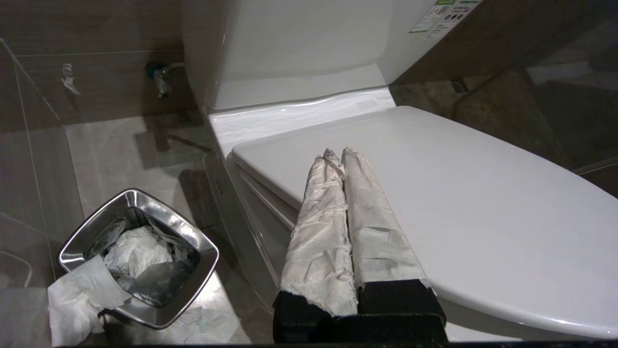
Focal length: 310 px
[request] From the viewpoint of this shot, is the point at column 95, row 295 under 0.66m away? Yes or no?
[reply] yes
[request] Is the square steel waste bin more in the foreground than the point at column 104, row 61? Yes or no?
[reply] yes
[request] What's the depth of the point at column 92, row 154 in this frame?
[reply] 0.847m, roughly.
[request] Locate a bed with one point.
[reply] There isn't a bed in this view.
